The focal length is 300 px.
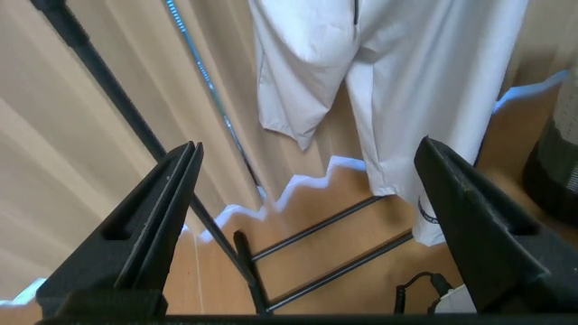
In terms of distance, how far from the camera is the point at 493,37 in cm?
31.8

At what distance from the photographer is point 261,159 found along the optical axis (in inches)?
35.44

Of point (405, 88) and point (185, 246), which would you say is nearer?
point (405, 88)

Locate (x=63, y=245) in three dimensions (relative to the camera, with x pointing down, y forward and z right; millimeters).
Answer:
(254, 893, -675)

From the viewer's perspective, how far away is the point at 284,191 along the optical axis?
1.052m

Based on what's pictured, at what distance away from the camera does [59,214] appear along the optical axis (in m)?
0.840

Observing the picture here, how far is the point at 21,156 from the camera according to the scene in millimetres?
721

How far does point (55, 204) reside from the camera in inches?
32.38

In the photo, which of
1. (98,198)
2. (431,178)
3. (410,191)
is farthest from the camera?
(98,198)

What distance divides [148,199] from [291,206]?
925 millimetres

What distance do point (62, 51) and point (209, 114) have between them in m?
0.325

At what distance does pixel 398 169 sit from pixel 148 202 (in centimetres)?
57.2

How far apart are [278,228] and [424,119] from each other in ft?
2.066

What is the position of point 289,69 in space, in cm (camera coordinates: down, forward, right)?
(-18.7, 60.3, 0.6)

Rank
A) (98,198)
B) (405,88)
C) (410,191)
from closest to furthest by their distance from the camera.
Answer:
(405,88) → (410,191) → (98,198)

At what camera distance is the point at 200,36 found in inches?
24.34

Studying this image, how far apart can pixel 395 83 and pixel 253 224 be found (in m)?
0.696

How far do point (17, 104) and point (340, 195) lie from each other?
34.09 inches

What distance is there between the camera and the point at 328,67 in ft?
1.631

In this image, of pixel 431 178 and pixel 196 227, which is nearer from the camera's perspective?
pixel 431 178

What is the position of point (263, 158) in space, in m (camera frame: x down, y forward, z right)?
(-0.010, 0.908, -0.071)

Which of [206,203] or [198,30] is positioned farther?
[206,203]

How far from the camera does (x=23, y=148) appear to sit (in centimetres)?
69.8
